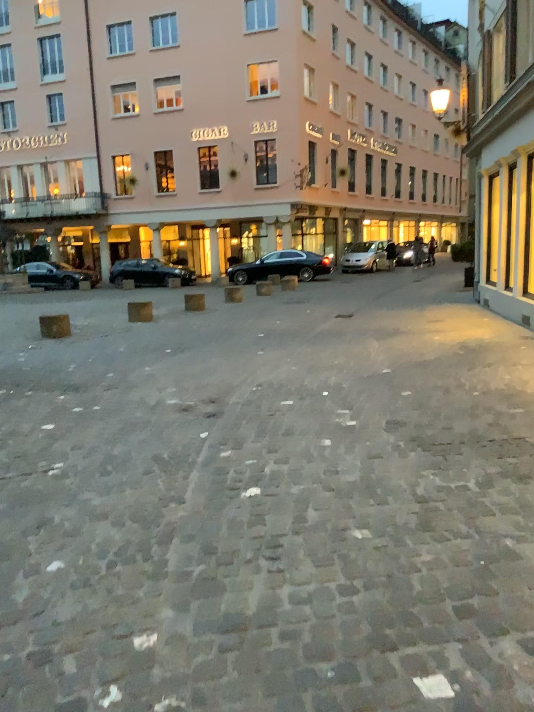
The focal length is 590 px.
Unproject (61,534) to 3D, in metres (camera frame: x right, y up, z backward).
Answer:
(-1.00, -0.91, -2.88)

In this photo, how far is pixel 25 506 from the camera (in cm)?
323

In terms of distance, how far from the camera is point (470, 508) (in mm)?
2906

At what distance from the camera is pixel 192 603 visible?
88.2 inches

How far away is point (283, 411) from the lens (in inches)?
190

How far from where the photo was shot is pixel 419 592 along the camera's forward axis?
2229mm

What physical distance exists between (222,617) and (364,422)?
2490 millimetres

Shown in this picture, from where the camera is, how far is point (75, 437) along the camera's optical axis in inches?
174

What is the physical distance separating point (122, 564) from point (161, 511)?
0.53m

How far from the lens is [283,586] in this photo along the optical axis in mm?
2312

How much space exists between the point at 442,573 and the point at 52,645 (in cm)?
148

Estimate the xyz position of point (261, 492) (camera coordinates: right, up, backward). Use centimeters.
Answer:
(-2, -79, -325)

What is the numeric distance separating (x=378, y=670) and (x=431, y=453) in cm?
203

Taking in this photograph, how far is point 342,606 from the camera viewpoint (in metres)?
2.17

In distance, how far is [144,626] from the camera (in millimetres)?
2121

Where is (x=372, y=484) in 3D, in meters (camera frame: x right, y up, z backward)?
(0.59, -0.75, -3.27)

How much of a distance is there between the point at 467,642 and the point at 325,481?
1473 millimetres
